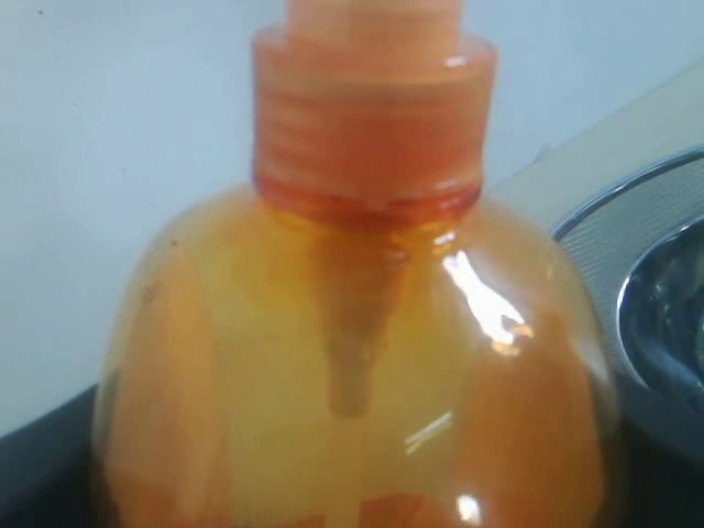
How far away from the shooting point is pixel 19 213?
382 millimetres

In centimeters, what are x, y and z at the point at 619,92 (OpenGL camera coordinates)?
(24.0, 13.1, -48.6)

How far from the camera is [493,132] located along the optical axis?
18.32 inches

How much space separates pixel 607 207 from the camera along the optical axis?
267 mm

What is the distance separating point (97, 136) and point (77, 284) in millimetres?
115

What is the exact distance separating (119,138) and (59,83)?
0.048m

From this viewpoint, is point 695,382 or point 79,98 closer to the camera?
point 695,382

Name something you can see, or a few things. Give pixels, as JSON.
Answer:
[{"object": "ribbed orange collar", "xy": [369, 122]}]

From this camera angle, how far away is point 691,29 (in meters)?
0.479

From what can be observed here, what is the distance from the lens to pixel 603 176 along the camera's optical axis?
0.419 meters

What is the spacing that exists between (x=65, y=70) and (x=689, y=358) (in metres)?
0.379

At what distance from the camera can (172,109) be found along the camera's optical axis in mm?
382

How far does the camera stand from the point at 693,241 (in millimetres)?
225

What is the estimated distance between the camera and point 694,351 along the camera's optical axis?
213mm

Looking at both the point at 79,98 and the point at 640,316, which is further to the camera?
the point at 79,98

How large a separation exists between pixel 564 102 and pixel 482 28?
109 mm

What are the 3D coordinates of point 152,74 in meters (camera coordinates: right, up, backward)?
(-0.133, 0.112, -0.369)
